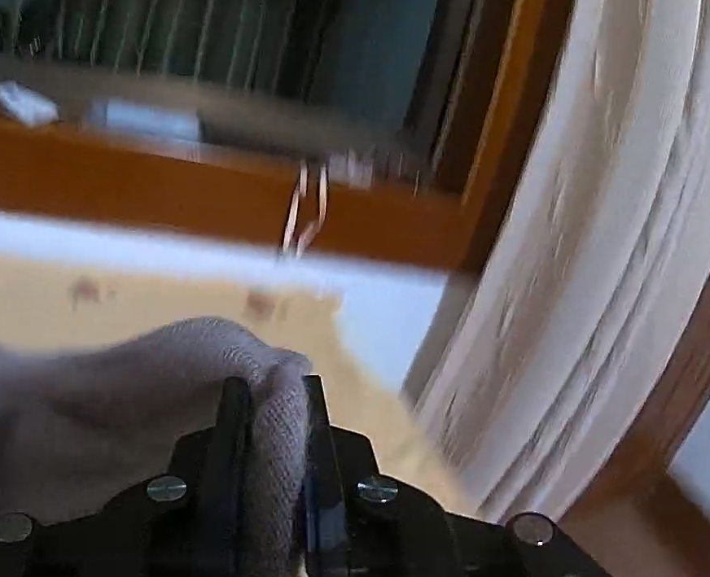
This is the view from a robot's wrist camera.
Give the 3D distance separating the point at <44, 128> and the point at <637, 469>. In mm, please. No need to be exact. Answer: about 1996 mm
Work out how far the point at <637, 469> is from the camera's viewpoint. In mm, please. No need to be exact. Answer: about 1573 mm
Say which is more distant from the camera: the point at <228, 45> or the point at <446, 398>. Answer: the point at <446, 398>
